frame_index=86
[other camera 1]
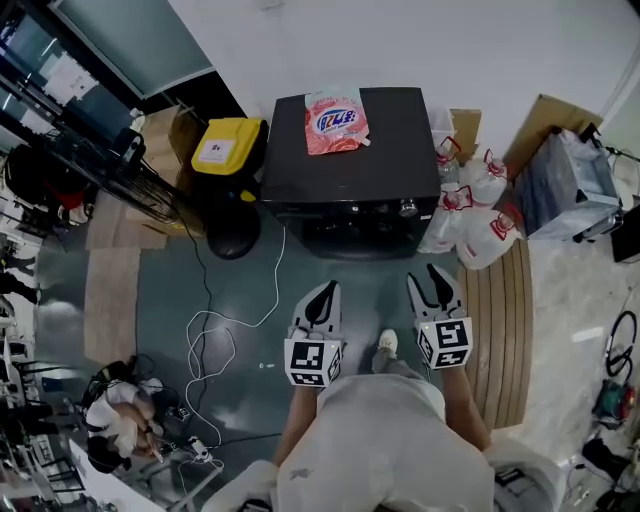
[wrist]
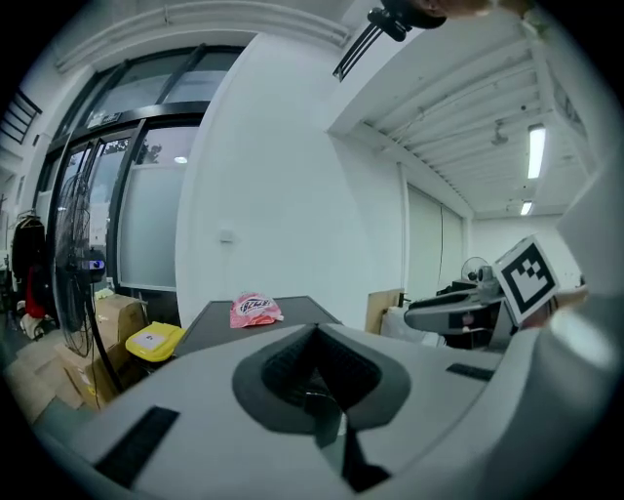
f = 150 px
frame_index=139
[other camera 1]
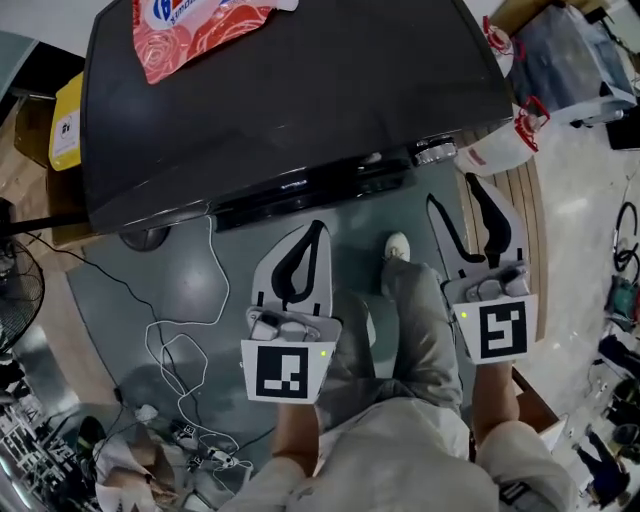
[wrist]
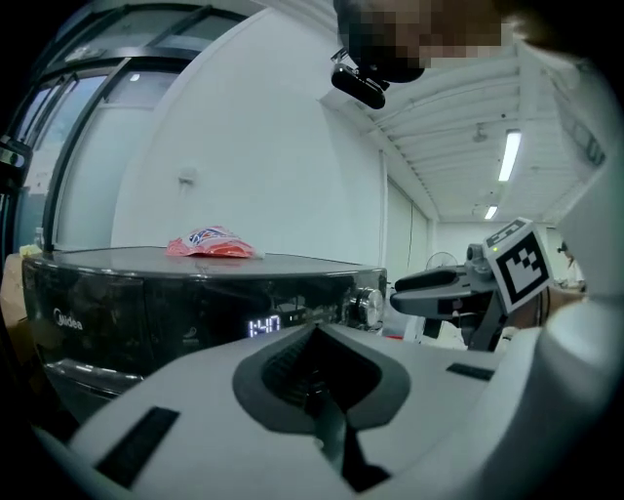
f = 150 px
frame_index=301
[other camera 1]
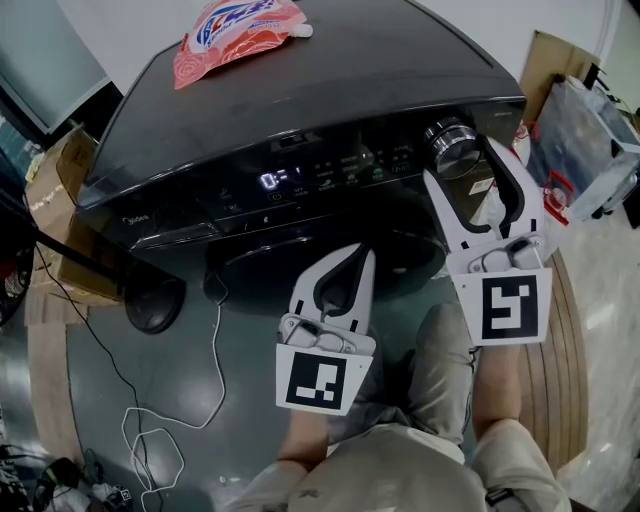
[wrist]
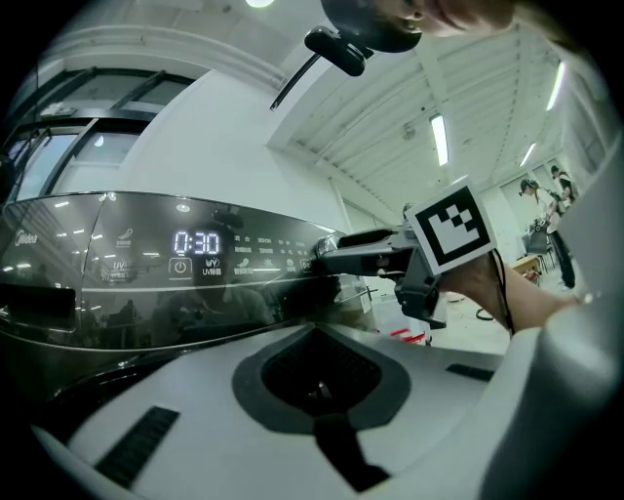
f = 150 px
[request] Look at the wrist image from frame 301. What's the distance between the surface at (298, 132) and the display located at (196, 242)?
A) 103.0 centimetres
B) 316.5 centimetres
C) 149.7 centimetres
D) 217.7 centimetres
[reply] D
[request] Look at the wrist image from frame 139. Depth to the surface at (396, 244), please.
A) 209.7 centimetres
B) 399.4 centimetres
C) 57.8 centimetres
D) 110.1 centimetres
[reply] A
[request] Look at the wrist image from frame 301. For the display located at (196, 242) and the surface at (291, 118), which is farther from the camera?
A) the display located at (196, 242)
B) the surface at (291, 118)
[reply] B
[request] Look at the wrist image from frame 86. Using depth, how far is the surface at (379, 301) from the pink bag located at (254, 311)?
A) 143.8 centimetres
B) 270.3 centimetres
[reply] A
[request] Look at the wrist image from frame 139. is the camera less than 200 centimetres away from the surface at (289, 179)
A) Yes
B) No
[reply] A
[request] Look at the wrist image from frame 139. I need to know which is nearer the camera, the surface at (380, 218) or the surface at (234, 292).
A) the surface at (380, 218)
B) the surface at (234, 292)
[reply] B
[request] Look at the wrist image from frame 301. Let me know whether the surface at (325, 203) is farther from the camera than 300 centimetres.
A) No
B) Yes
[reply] A
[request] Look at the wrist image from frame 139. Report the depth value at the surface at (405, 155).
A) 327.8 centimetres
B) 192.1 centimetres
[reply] B
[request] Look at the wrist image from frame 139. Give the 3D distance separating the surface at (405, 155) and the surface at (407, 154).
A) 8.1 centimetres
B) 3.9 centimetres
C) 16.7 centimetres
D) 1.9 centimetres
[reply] B
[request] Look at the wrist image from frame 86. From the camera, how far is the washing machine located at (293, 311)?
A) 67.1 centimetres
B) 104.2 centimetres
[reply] A
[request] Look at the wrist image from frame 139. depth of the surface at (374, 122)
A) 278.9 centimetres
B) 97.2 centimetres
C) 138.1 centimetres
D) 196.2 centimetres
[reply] C
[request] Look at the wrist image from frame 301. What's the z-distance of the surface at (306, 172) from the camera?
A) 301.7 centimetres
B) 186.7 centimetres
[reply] B
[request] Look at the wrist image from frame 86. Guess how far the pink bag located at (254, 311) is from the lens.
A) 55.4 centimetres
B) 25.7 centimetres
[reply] A
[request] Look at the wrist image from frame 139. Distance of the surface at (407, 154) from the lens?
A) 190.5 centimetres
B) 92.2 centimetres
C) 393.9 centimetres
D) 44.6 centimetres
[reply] A
